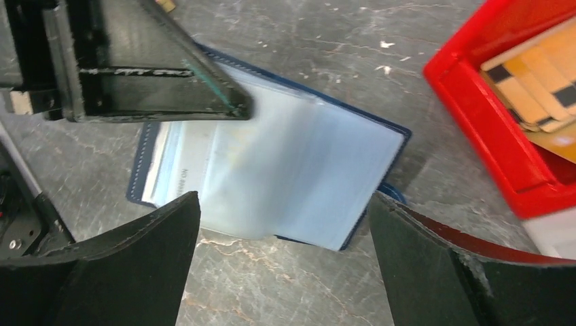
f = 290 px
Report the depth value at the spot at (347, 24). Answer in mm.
That's 275mm.
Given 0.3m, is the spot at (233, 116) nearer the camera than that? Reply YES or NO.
YES
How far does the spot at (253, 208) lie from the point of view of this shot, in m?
The depth is 0.179m.
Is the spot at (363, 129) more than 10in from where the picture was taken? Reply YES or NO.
NO
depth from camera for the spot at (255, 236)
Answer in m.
About 0.186m from the camera.
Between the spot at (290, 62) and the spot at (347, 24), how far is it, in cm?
Just about 6.4cm.
